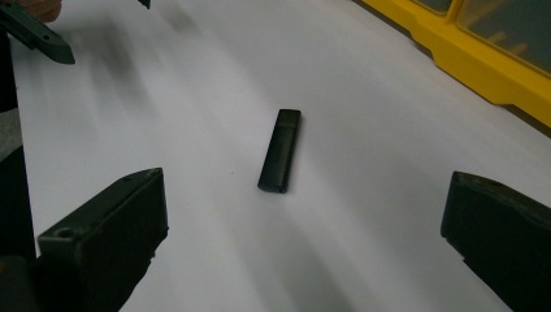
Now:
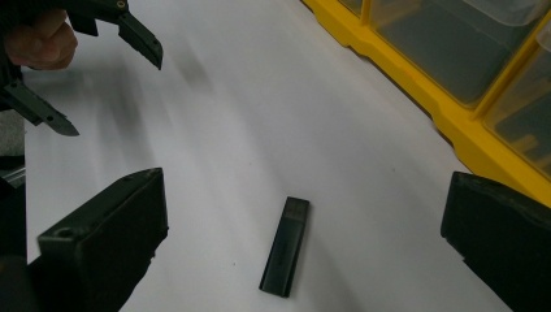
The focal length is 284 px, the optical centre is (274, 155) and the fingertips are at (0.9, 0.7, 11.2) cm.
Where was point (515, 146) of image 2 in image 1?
[488, 40]
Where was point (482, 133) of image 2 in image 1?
[457, 33]
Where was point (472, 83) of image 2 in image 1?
out of view
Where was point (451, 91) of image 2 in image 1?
[424, 2]
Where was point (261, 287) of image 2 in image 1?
[260, 184]
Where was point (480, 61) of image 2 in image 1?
out of view
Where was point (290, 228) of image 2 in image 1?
[283, 133]
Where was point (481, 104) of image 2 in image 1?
[451, 8]
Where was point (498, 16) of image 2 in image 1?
out of view
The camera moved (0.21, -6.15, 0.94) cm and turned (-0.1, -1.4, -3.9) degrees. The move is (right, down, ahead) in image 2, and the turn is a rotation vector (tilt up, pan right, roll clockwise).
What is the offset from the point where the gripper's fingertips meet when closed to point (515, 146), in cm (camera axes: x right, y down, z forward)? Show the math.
Match in image 1: (488, 40)
Lens distortion: small
Without the rotation = (488, 40) rotated by (0.1, 1.4, 3.9) degrees = (507, 53)
Disparity in y = 53 - 146 = -93 px
Pixels from centre = 53 - 155 = -102 px
Depth = (focal length * move down - pixels from centre * move ahead) / disparity = (284 * (-6.15) - (-102) * 0.94) / (-93) = (-1746.6 - (-95.88)) / (-93) = -1650.72 / (-93) = 17.7 cm
Right of the camera ~ 15.2 cm
Down from the camera ~ -0.6 cm
From the fingertips = (right, down, depth) - fingertips = (15.2, -0.6, 17.7) - (0.9, 0.7, 11.2) = (14.3, -1.3, 6.5) cm
Would closing now pinch that exact spot? no
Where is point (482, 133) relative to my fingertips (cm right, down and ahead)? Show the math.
Match in image 1: (457, 33)
Lens distortion: small
Without the rotation = (457, 33) rotated by (0.1, 1.4, 3.9) degrees = (475, 44)
Disparity in y = 44 - 133 = -89 px
Pixels from centre = 44 - 155 = -111 px
Depth = (focal length * move down - pixels from centre * move ahead) / disparity = (284 * (-6.15) - (-111) * 0.94) / (-89) = (-1746.6 - (-104.34)) / (-89) = -1642.26 / (-89) = 18.5 cm
Right of the camera ~ 13.7 cm
Down from the camera ~ -1.5 cm
From the fingertips = (right, down, depth) - fingertips = (13.7, -1.5, 18.5) - (0.9, 0.7, 11.2) = (12.8, -2.2, 7.3) cm
Would closing now pinch that exact spot? no
